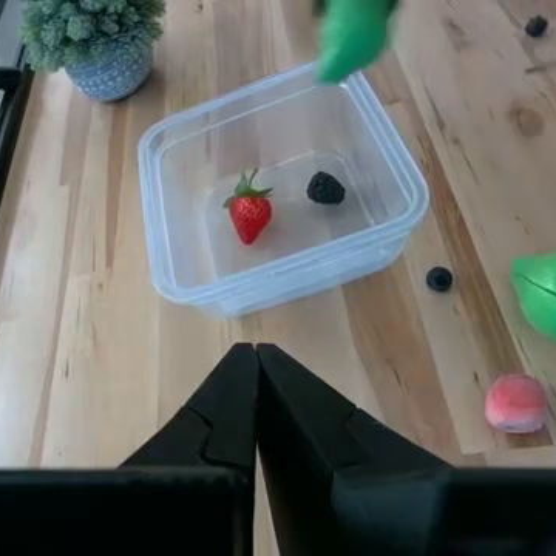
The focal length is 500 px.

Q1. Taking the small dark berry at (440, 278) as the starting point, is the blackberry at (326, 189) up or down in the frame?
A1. up

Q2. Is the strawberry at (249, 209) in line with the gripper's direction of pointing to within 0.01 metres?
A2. no

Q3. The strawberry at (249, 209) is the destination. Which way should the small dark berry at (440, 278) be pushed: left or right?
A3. left

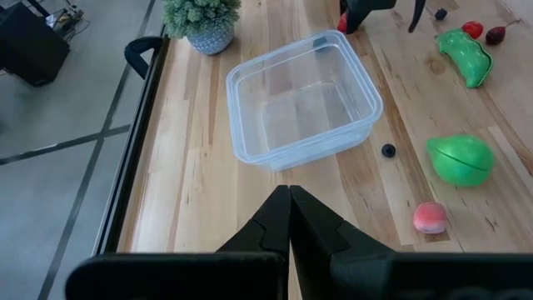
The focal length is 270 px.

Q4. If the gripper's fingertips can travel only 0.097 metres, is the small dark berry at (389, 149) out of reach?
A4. yes

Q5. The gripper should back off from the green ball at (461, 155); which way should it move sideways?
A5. left

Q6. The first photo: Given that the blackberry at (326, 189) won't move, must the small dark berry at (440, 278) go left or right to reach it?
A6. left

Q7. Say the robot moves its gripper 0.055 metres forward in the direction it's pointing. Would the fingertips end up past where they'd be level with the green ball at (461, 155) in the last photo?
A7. no

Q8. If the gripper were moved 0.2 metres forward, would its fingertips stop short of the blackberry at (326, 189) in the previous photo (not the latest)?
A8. yes

